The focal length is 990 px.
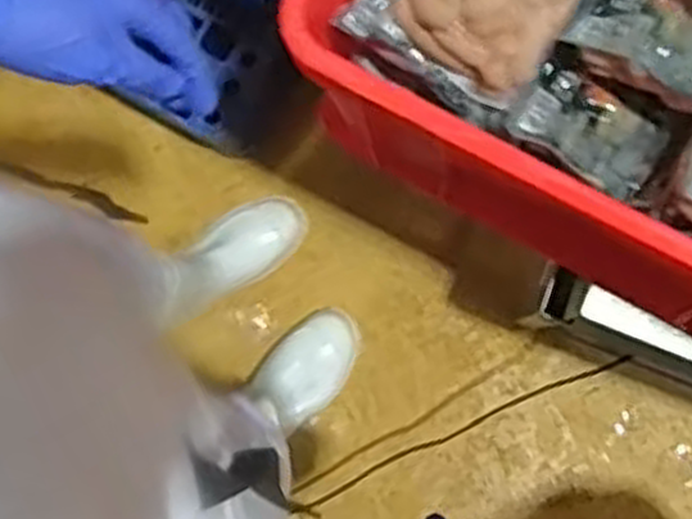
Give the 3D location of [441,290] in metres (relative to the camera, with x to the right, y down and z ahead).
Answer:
(0.132, 0.041, 1.374)

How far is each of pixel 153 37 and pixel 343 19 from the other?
0.27 meters

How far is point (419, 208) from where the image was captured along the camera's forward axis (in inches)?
54.72

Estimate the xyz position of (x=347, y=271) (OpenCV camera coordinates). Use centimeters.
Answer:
(0.4, 1.5, 140.8)

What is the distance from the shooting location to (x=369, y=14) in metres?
0.74

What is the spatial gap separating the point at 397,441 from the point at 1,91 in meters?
0.72

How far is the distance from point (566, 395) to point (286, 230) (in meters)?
0.44

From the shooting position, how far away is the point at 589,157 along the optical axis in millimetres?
741

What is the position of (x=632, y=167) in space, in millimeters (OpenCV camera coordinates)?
(220, -70, 746)

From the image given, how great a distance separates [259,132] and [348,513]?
51.6cm

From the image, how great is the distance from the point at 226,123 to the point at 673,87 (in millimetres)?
787

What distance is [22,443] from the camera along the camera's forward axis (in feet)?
0.84

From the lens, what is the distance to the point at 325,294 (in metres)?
1.41

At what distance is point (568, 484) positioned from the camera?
1345 millimetres

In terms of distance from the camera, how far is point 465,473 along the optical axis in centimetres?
133.6

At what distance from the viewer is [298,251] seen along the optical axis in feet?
4.67

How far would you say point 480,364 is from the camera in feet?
4.44

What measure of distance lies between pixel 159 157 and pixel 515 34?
82.8cm
